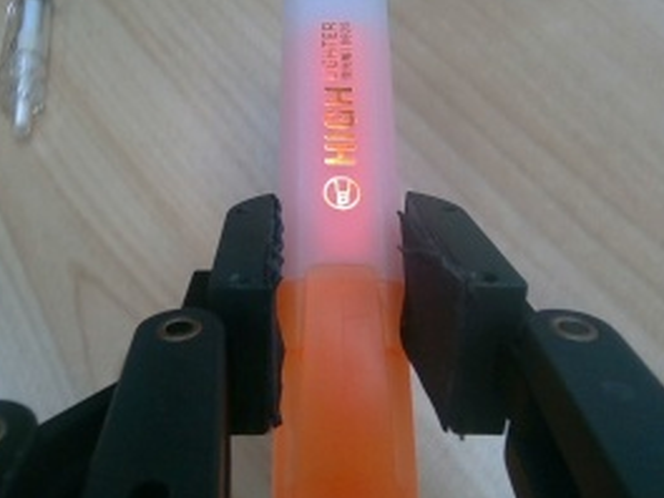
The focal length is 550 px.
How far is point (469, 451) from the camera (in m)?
0.130
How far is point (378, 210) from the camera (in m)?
0.085
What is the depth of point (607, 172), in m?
0.160
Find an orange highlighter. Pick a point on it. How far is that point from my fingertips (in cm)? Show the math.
Where the fingertips would meet: at (336, 240), depth ≈ 11.2 cm
Orange highlighter: at (343, 453), depth ≈ 7.1 cm
Forward = object depth − fingertip depth = 7.1 − 11.2 = -4.1 cm
Right of the fingertips ≈ -0.2 cm
Down from the fingertips ≈ 2.6 cm
Total distance = √(forward² + right² + down²) = √((-4.1)² + (-0.2)² + 2.6²) = 4.9 cm
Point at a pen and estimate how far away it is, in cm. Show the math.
Location: (26, 46)
Opposite edges: (8, 20), (48, 23)
Size in pixels = √((48 − 8)² + (23 − 20)²) = 40 px
Actual size ≈ 1.4 cm
Distance from the camera = focal length × actual size / size in pixels = 550 × 1.4 / 40 = 19.2 cm
